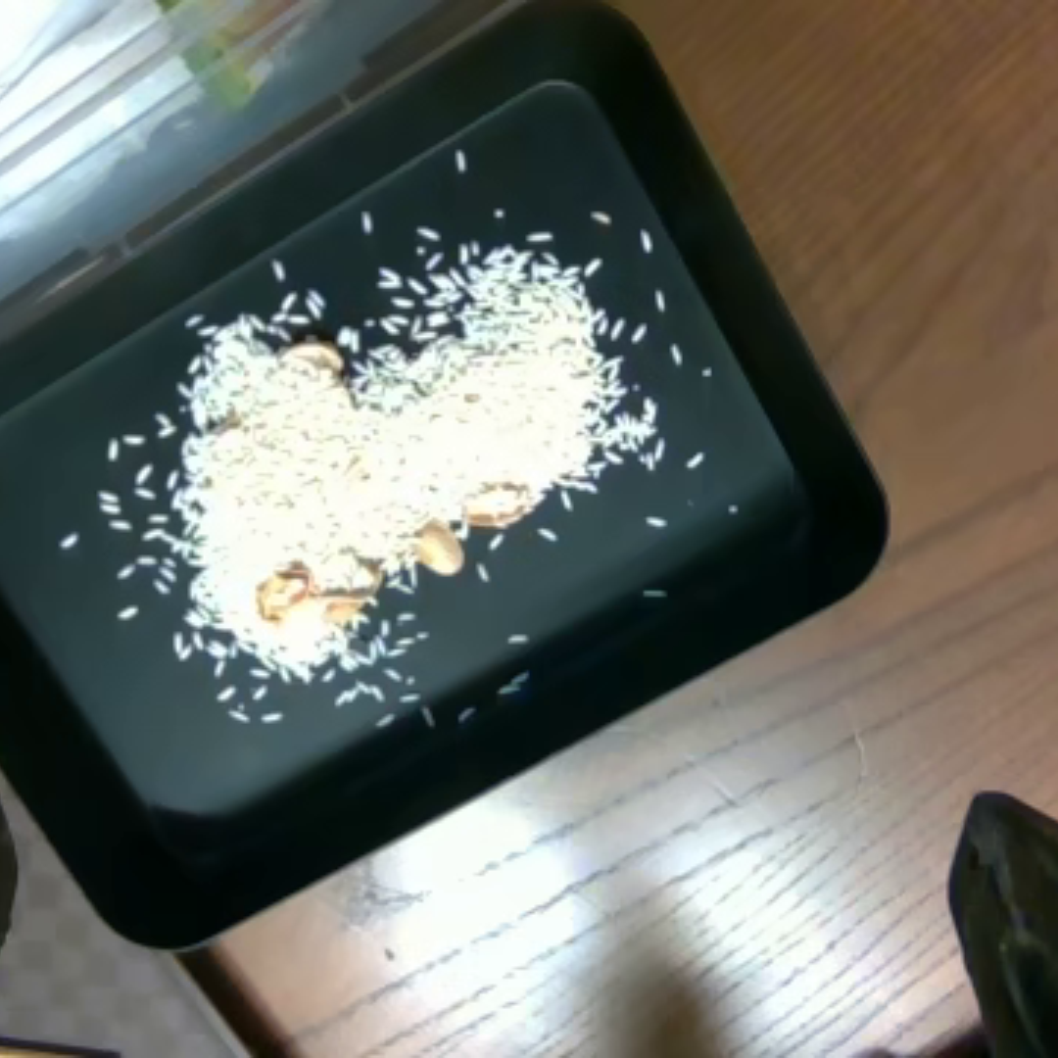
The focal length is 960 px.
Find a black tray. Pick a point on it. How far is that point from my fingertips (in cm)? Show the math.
Where the fingertips would meet: pixel (468, 875), depth ≈ 9.5 cm
Black tray: pixel (201, 809), depth ≈ 33.2 cm
Ahead = object depth − fingertip depth = 33.2 − 9.5 = 23.7 cm
Right of the fingertips ≈ -9.4 cm
Down from the fingertips ≈ 6.5 cm
Distance = √(ahead² + right² + down²) = √(23.7² + (-9.4)² + 6.5²) = 26.3 cm
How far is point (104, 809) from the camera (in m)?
0.322
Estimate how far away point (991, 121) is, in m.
0.292
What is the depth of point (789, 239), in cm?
29.9
